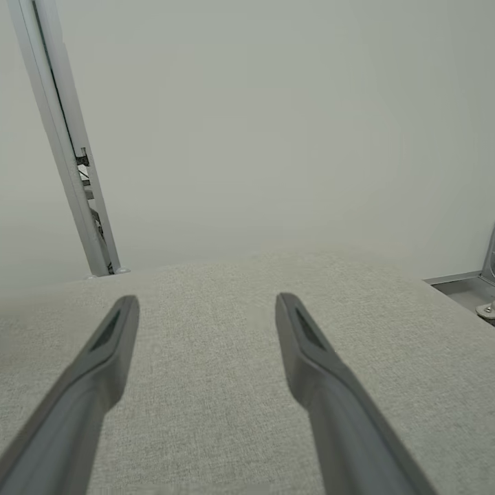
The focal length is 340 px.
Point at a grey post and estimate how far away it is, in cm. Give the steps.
Location: (64, 137)
Edges: (49, 141), (86, 131)
Size in the image = √((86 - 49)² + (141 - 131)²) = 38 px
Physical size ≈ 7.0 cm
Depth = focal length × physical size / size in the image = 340 × 7.0 / 38 = 62.6 cm
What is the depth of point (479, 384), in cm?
23.8
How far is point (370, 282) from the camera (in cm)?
37.6
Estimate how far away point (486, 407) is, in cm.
21.9
